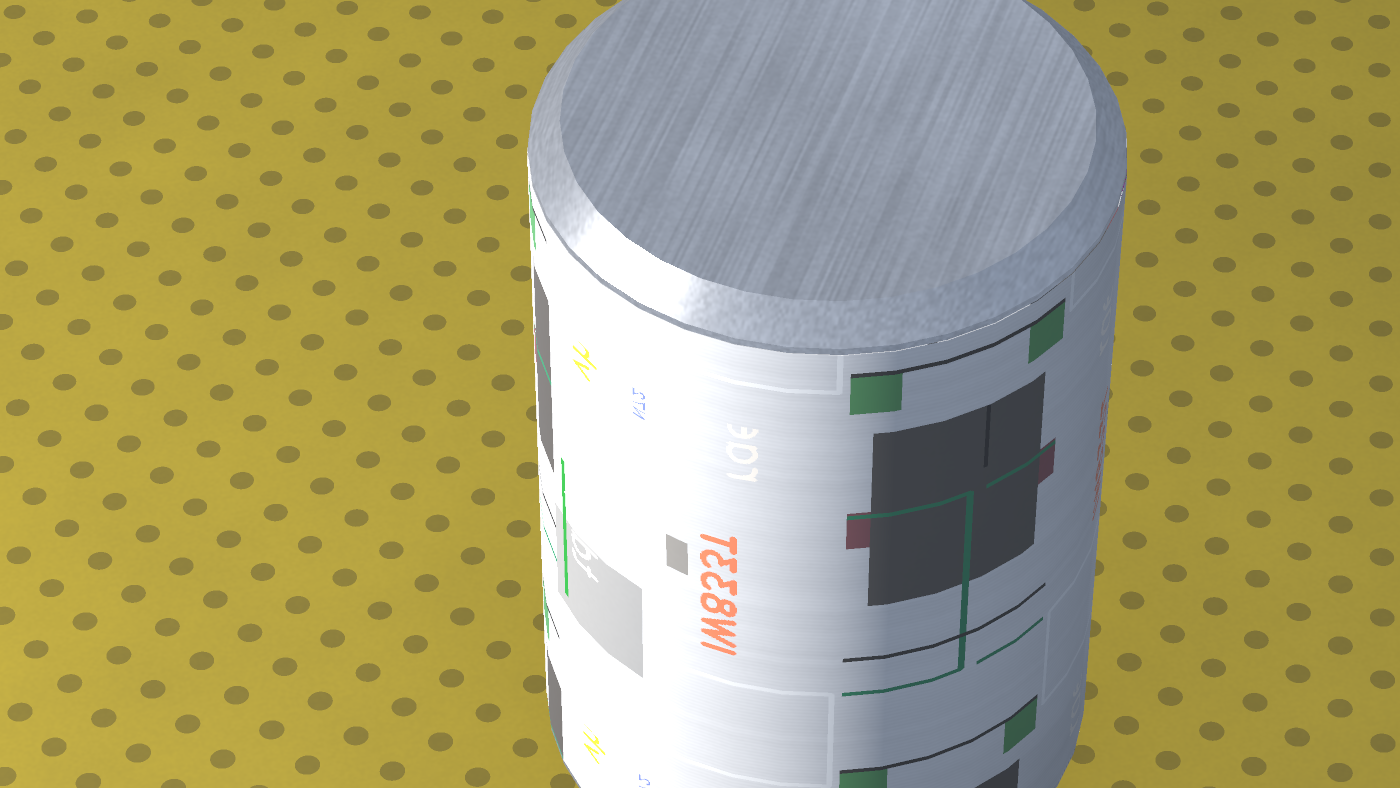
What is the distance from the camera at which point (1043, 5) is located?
788mm

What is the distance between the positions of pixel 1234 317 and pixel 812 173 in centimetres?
15.6

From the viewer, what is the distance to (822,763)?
2.078 feet

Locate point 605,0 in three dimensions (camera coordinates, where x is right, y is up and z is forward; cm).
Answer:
(-1.5, 6.3, 78.9)

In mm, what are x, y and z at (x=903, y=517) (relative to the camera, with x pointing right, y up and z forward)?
(25, -15, 603)

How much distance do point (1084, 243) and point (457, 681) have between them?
13.6 centimetres

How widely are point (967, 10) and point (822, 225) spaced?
4.4 cm

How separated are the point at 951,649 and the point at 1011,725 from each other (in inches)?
0.93

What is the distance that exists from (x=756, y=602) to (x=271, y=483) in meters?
0.122

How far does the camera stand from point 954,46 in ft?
2.012

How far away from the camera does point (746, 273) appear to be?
584 mm

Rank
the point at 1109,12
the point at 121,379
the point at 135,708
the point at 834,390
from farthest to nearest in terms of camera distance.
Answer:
the point at 1109,12
the point at 121,379
the point at 135,708
the point at 834,390

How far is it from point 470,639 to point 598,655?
0.055 meters

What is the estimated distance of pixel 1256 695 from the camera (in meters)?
0.683

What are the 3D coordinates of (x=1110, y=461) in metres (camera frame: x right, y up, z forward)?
(0.060, -0.010, 0.716)

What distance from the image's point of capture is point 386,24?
78.5 cm

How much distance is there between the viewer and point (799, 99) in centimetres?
60.6

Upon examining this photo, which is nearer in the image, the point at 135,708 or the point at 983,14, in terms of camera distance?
the point at 983,14

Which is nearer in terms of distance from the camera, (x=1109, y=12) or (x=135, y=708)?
(x=135, y=708)

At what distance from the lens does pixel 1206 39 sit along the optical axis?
0.782m

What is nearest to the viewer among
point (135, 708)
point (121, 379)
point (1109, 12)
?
point (135, 708)

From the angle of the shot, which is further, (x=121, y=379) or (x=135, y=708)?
(x=121, y=379)

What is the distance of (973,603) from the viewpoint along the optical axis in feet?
2.032
